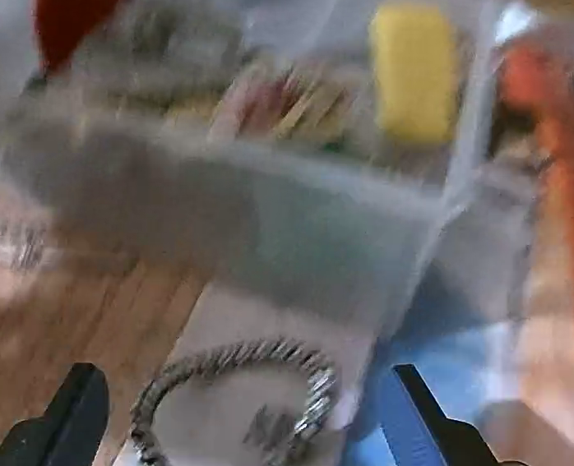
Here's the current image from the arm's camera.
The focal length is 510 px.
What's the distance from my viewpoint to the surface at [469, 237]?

20.7 centimetres.

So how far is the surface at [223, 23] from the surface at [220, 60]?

3.1 centimetres.

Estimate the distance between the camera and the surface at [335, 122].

15.8 centimetres.

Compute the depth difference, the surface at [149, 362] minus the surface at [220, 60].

-2.9 centimetres.

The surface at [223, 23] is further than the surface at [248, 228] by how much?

5.6 centimetres.

